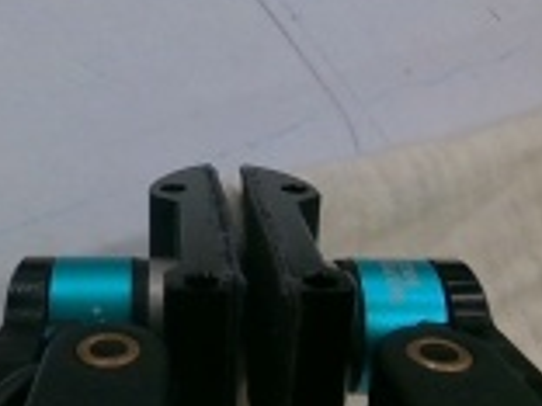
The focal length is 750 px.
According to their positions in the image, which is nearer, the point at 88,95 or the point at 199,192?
the point at 199,192

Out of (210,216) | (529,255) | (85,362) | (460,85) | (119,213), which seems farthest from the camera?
(460,85)

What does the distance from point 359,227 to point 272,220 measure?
0.196 ft

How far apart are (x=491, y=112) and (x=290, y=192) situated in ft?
0.328

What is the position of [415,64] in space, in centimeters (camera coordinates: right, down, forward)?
(3.3, -3.3, 18.7)

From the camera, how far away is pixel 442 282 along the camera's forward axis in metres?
0.085

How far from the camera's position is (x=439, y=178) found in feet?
0.543

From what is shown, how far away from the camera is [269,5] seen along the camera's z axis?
185mm

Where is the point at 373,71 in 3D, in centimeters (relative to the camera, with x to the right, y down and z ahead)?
(2.3, -3.1, 18.1)

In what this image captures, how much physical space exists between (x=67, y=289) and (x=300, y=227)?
0.092 feet

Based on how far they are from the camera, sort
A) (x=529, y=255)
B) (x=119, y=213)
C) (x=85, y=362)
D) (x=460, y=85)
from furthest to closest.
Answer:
1. (x=460, y=85)
2. (x=529, y=255)
3. (x=119, y=213)
4. (x=85, y=362)

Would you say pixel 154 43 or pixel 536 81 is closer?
pixel 154 43

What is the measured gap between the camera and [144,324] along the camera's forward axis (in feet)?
0.265

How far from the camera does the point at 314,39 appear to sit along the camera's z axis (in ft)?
0.597

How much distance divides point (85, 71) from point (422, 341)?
10.5cm

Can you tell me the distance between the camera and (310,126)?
0.165 metres

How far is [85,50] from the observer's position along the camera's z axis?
160mm

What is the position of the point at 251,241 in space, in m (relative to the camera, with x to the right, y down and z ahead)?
(-0.003, 0.005, 0.095)

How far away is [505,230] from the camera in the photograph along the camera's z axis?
0.162m

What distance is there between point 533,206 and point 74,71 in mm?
101

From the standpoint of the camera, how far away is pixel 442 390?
0.070 metres

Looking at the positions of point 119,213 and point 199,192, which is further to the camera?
point 119,213
